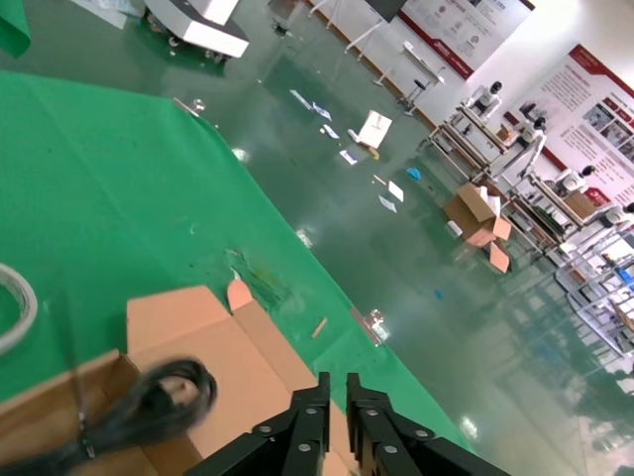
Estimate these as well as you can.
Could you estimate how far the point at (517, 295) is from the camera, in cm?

The estimated depth of the point at (517, 295) from the camera is 434.5 centimeters.

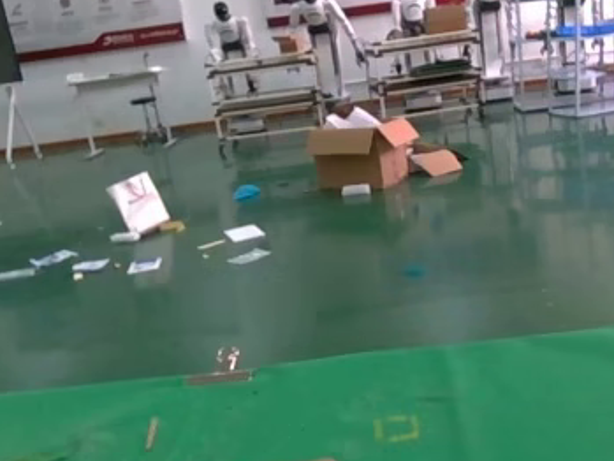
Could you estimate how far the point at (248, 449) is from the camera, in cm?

The estimated depth of the point at (248, 449) from the camera is 63.1 centimeters.

